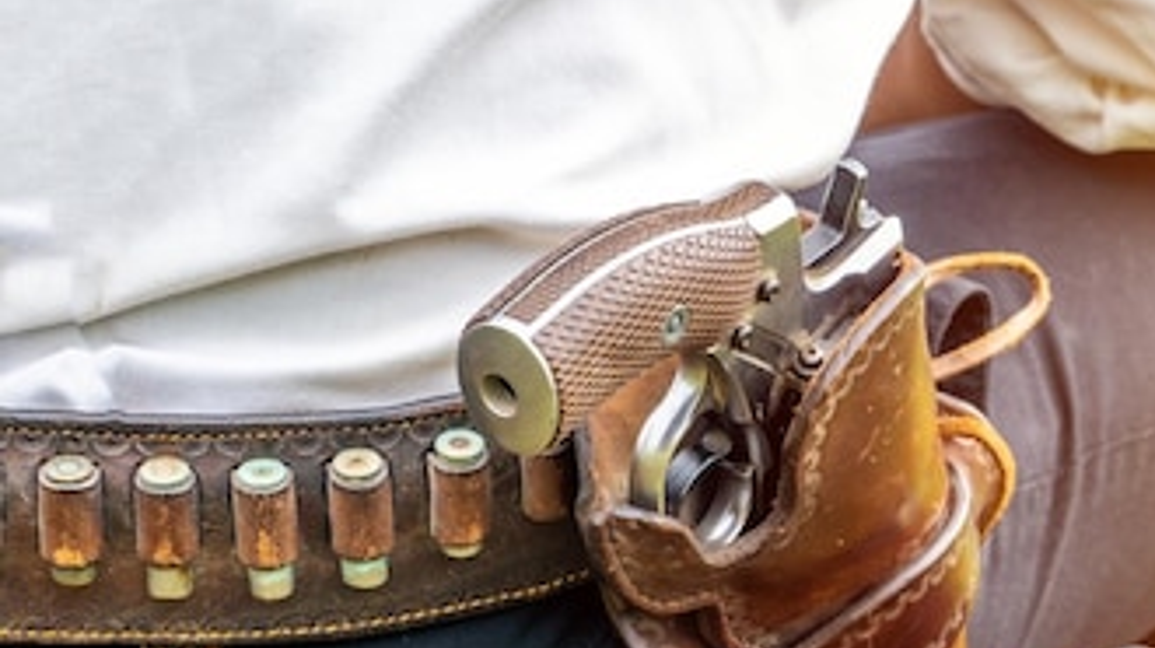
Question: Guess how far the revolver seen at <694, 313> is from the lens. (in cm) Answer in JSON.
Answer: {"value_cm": 109.4}

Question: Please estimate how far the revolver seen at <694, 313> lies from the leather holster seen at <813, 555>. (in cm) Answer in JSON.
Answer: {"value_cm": 8.9}

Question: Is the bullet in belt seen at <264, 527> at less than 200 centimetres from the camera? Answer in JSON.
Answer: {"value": true}

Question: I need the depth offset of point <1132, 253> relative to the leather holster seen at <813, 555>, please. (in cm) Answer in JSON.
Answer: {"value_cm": 18.2}

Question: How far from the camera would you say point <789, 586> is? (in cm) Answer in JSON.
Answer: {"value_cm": 115.6}

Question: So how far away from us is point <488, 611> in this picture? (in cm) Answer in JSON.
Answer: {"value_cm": 114.2}

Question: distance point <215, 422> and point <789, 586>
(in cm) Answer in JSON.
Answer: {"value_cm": 16.0}

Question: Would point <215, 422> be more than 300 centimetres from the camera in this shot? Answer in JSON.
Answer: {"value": false}

